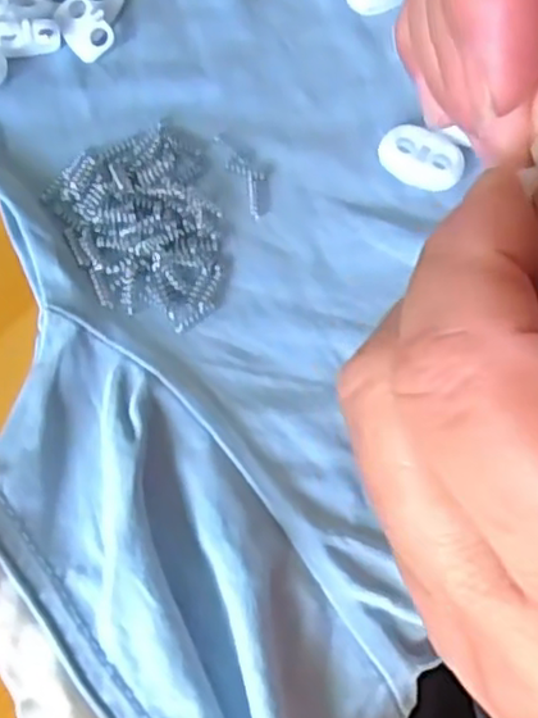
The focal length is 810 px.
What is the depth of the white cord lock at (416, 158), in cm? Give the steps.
Edges: (378, 158), (464, 158)
Physical span ≈ 2.3 cm
Apparent span = 464 - 378 = 86 px
Distance from the camera = focal length · physical span / apparent span = 810 · 2.3 / 86 = 21.7 cm
